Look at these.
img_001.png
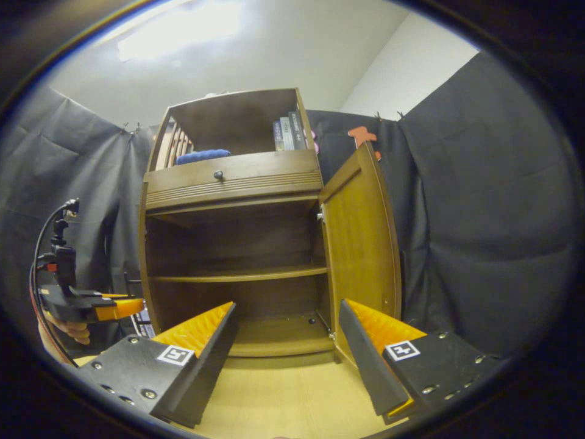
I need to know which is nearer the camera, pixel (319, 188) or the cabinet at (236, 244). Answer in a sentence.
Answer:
In this photo, of pixel (319, 188) and the cabinet at (236, 244), the one closer to the camera is pixel (319, 188).
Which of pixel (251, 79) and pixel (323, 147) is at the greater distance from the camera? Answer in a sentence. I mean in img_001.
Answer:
Comparing how far pixel (251, 79) and pixel (323, 147) are from the camera, the farther is pixel (251, 79).
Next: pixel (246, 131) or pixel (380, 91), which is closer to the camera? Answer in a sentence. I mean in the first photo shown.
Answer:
From the camera's viewpoint, the closer of pixel (246, 131) and pixel (380, 91) is pixel (246, 131).
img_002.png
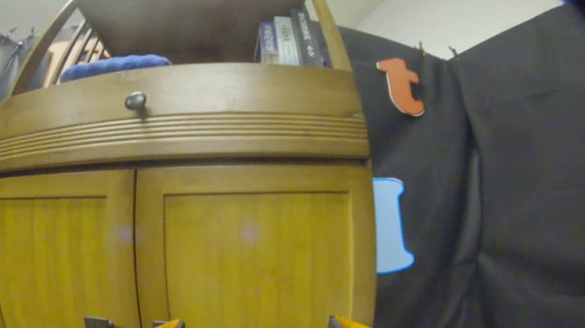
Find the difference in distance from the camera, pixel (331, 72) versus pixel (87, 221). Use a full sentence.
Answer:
The distance from the camera to pixel (331, 72) minus the distance to pixel (87, 221) comes out to 0.132 meters.
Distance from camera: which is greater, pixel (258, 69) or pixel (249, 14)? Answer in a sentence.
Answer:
As for pixel (258, 69) and pixel (249, 14), the farther away is pixel (249, 14).
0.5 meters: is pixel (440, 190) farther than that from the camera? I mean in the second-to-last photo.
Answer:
Yes
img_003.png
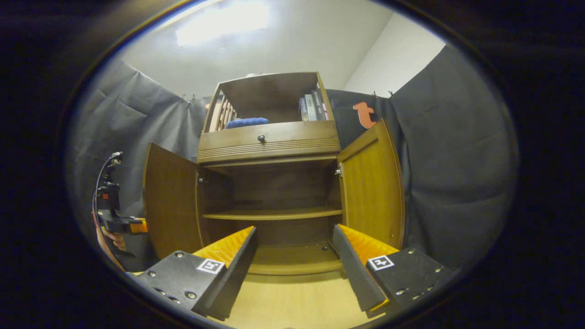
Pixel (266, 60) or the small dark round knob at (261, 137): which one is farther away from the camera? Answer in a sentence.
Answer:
Between pixel (266, 60) and the small dark round knob at (261, 137), the greater distance from the camera belongs to pixel (266, 60).
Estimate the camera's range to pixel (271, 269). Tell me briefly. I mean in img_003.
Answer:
The camera sees pixel (271, 269) at a depth of 0.493 meters.
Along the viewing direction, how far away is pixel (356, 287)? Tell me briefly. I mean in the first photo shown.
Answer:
The range from the camera to pixel (356, 287) is 0.327 meters.
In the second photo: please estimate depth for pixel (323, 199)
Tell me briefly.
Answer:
Pixel (323, 199) is at a depth of 0.299 meters.
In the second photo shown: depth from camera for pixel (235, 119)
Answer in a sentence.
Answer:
The estimated depth of pixel (235, 119) from the camera is 0.304 meters.
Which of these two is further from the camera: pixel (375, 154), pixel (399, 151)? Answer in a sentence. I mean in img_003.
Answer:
Looking at pixel (375, 154) and pixel (399, 151), the one further back is pixel (399, 151).
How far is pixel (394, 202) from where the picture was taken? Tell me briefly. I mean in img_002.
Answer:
The z-distance from the camera to pixel (394, 202) is 0.759 meters.
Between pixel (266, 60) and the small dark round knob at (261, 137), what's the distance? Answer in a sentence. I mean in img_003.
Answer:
In the real scene, pixel (266, 60) and the small dark round knob at (261, 137) are separated by 2.074 meters, point to point.
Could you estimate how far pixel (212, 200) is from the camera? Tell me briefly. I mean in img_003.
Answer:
The scene depth at pixel (212, 200) is 0.554 meters.
